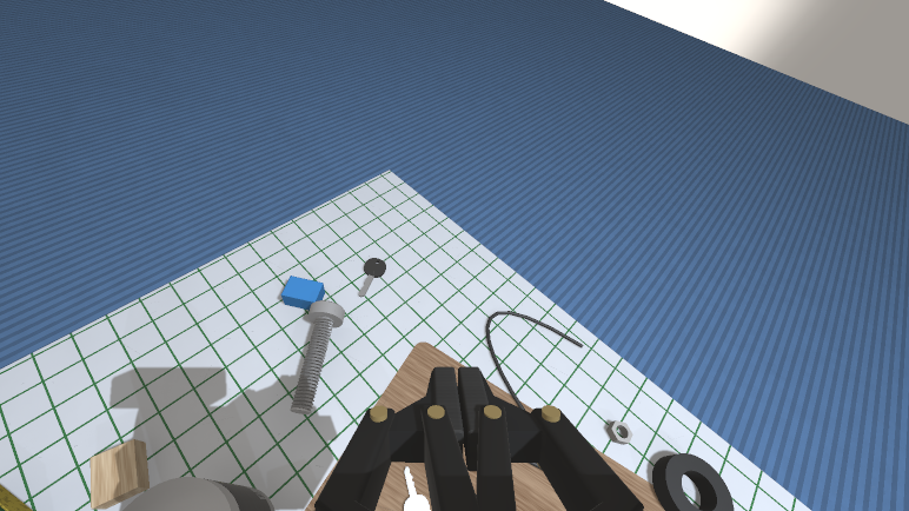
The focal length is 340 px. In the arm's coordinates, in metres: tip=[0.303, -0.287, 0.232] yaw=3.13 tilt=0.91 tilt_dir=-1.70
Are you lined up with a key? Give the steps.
Key: pixel (415, 500)
Going straight down, the gripper lands at: (399, 463)
Offset right in the picture: about 0.015 m
Offset up in the picture: about -0.029 m
Picture right, in the arm's axes = (cos(yaw), sin(yaw)) = (cos(3.13), sin(3.13)) = (-1.000, 0.012)
Picture up, in the arm's axes = (-sin(yaw), cos(yaw)) = (-0.012, -1.000)
Move = offset right * picture right + offset up * picture up = 0.015 * (-1.000, 0.012) + (-0.029) * (-0.012, -1.000) = (-0.015, 0.029) m
New position = tip + move = (0.303, -0.287) + (-0.015, 0.029) = (0.288, -0.258) m
Length of the move = sqrt((-0.015)^2 + 0.029^2) = 0.033 m
Lined up (within 0.02 m)? 0.033 >= 0.02, so no
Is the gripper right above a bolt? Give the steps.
Bolt: pixel (316, 352)
Going straight down, the gripper lands at: (399, 463)
Offset right in the picture: about -0.088 m
Offset up in the picture: about 0.093 m
Picture right, in the arm's axes = (cos(yaw), sin(yaw)) = (cos(3.13), sin(3.13)) = (-1.000, 0.012)
Picture up, in the arm's axes = (-sin(yaw), cos(yaw)) = (-0.012, -1.000)
Move = offset right * picture right + offset up * picture up = -0.088 * (-1.000, 0.012) + 0.093 * (-0.012, -1.000) = (0.087, -0.094) m
New position = tip + move = (0.303, -0.287) + (0.087, -0.094) = (0.390, -0.381) m
Length of the move = sqrt(0.087^2 + (-0.094)^2) = 0.128 m
Lined up (within 0.02 m)? 0.128 >= 0.02, so no
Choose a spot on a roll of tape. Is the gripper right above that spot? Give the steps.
Roll of tape: pixel (702, 479)
Going straight down, the gripper lands at: (399, 463)
Offset right in the picture: about 0.292 m
Offset up in the picture: about -0.010 m
Picture right, in the arm's axes = (cos(yaw), sin(yaw)) = (cos(3.13), sin(3.13)) = (-1.000, 0.012)
Picture up, in the arm's axes = (-sin(yaw), cos(yaw)) = (-0.012, -1.000)
Move = offset right * picture right + offset up * picture up = 0.292 * (-1.000, 0.012) + (-0.010) * (-0.012, -1.000) = (-0.292, 0.014) m
New position = tip + move = (0.303, -0.287) + (-0.292, 0.014) = (0.011, -0.273) m
Length of the move = sqrt((-0.292)^2 + 0.014^2) = 0.292 m
Lined up (within 0.02 m)? 0.292 >= 0.02, so no
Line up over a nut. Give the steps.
Nut: pixel (623, 430)
Going straight down, the gripper lands at: (399, 463)
Offset right in the picture: about 0.233 m
Offset up in the picture: about 0.034 m
Picture right, in the arm's axes = (cos(yaw), sin(yaw)) = (cos(3.13), sin(3.13)) = (-1.000, 0.012)
Picture up, in the arm's axes = (-sin(yaw), cos(yaw)) = (-0.012, -1.000)
Move = offset right * picture right + offset up * picture up = 0.233 * (-1.000, 0.012) + 0.034 * (-0.012, -1.000) = (-0.233, -0.031) m
New position = tip + move = (0.303, -0.287) + (-0.233, -0.031) = (0.070, -0.318) m
Length of the move = sqrt((-0.233)^2 + (-0.031)^2) = 0.235 m
Already lined up (within 0.02 m)? 0.235 >= 0.02, so no
